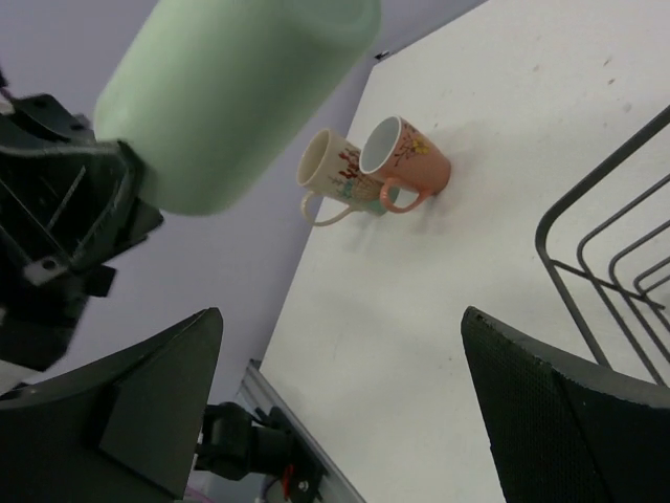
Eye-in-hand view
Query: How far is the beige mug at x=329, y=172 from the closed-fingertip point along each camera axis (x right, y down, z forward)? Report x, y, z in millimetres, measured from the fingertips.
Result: (-18, -137, 425)
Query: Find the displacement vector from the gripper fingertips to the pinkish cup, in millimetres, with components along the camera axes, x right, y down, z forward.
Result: (68, -138, 339)
